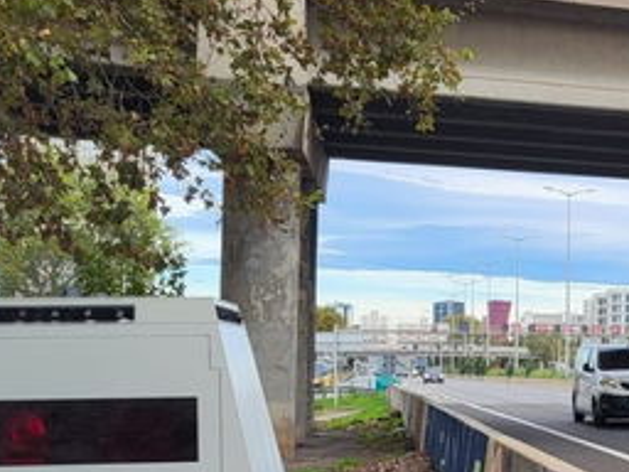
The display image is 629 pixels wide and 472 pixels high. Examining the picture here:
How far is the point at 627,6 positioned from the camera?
21.6 m

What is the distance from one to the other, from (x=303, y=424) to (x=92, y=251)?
10.8 m

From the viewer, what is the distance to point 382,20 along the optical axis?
1508cm

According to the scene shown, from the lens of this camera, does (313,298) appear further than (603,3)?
Yes

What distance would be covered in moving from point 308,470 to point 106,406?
14279 millimetres

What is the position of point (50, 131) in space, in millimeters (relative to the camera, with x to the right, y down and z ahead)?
(-3077, -1218, 16780)

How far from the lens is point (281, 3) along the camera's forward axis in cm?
1530

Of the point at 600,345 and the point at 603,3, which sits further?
the point at 600,345

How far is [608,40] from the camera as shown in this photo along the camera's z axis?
22.5 metres

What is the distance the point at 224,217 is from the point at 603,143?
8998mm

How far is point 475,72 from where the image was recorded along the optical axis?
72.7 ft

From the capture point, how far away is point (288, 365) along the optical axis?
847 inches

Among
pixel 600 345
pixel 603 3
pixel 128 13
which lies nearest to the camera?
pixel 128 13

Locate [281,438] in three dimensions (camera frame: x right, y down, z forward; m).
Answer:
(-0.52, 3.26, 21.49)

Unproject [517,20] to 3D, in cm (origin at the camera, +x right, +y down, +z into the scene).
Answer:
(342, -364, 2237)

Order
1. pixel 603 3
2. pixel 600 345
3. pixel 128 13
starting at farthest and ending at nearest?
pixel 600 345 > pixel 603 3 > pixel 128 13

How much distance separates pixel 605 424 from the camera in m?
28.3

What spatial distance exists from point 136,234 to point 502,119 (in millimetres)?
9549

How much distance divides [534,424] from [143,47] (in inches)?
709

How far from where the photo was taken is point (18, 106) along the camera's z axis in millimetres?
15963

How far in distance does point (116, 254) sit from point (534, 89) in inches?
354

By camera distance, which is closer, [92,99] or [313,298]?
[92,99]

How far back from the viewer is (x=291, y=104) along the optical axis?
15.0 meters
